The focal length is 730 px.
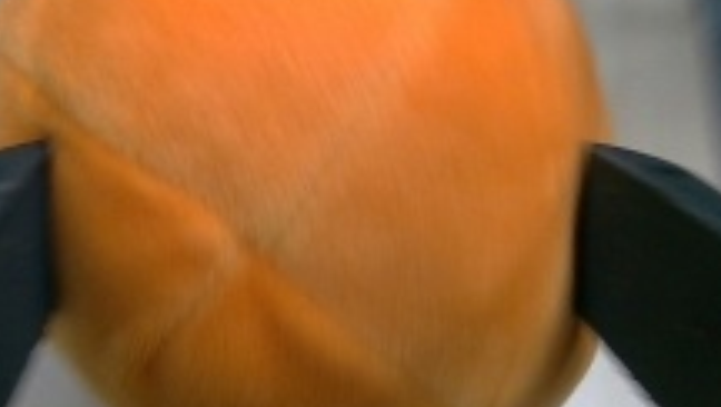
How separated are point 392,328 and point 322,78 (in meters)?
0.027

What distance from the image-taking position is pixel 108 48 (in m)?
0.077

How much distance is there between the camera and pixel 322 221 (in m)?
0.076

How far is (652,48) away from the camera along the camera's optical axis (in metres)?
0.284

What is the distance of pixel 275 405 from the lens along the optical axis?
7.9 cm

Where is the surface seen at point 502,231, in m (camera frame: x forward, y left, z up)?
(0.085, -0.016, -0.003)

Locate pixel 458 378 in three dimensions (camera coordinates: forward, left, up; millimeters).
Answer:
(83, -10, -19)

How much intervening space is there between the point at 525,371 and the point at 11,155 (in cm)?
6.4

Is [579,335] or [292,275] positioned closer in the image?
[292,275]

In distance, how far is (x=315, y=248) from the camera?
7.6 centimetres

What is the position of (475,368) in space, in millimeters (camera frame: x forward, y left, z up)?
(84, -12, -18)

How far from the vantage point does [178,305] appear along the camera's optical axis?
7.6cm

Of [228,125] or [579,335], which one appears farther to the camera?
[579,335]

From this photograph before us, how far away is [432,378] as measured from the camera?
0.266ft

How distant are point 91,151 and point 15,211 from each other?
0.011m

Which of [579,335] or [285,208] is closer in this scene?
[285,208]

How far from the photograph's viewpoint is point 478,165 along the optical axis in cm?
8.4

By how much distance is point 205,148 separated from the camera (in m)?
0.075

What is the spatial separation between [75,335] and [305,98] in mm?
40

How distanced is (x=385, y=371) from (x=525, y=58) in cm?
4.0
